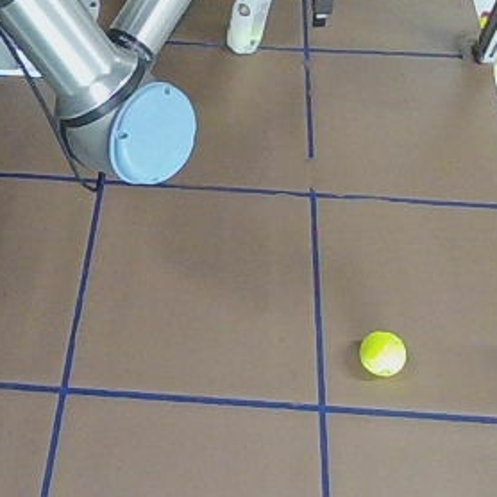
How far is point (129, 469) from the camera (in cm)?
95.7
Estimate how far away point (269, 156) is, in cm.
129.3
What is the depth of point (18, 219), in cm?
120.6
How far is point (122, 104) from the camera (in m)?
0.71
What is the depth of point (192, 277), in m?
1.14
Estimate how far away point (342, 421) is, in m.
0.99
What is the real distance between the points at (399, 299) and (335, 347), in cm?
14.9
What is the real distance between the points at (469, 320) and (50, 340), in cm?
68.9
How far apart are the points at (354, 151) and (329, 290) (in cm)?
32.0
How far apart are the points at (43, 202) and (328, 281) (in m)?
0.53
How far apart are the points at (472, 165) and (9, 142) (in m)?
0.91
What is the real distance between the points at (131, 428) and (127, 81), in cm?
54.2
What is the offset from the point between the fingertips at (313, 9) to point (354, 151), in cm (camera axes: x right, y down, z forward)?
11.7, 22.3, 18.8
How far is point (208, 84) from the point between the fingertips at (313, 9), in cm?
34.6
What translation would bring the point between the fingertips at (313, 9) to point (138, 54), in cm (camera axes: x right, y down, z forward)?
-27.8, 12.8, -22.9
